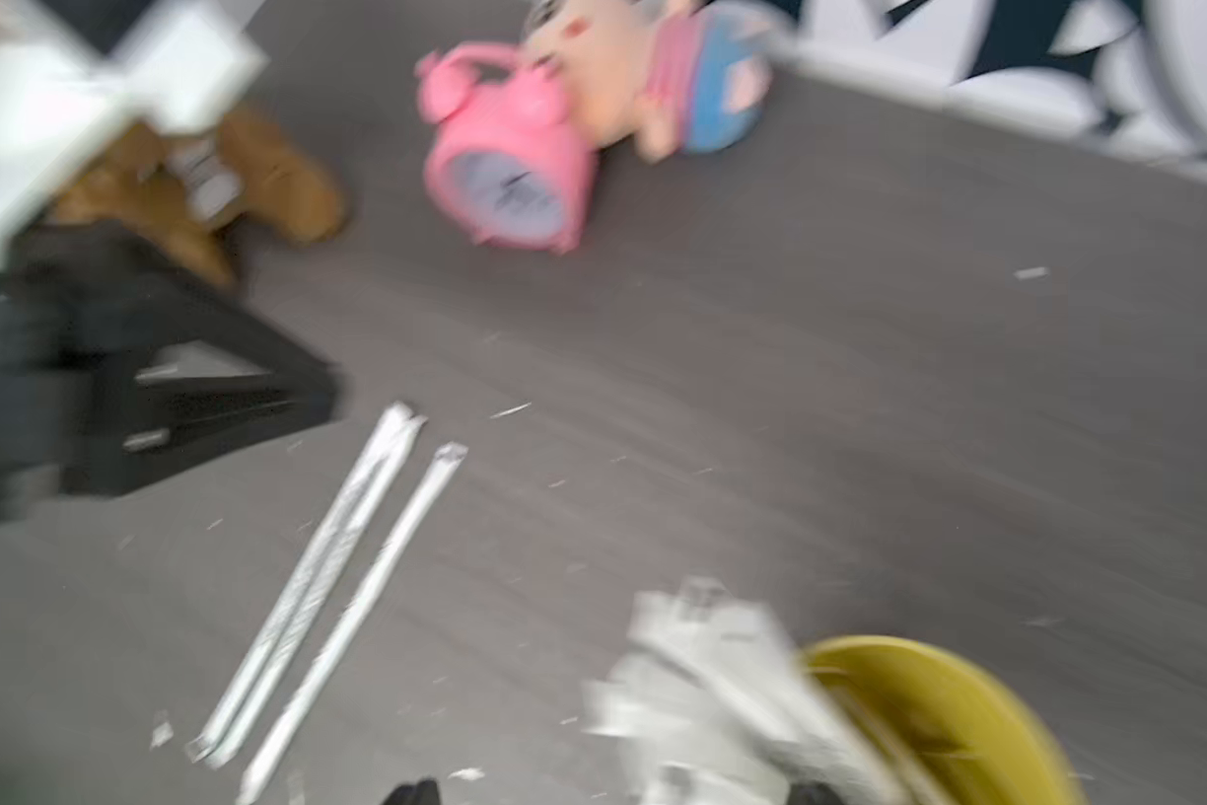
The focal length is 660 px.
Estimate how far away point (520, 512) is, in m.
0.433
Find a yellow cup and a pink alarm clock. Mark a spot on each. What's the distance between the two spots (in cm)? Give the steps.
Yellow cup: at (989, 767), depth ≈ 25.2 cm
Pink alarm clock: at (510, 158), depth ≈ 42.0 cm
Gap in the image plane ≈ 35.2 cm
Depth gap = 42.0 - 25.2 = 16.8 cm
Total distance = sqrt(gap in the image plane^2 + depth gap^2) = sqrt(35.2^2 + 16.8^2) = 39.0 cm
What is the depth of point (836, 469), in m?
0.411
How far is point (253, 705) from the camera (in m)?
0.416
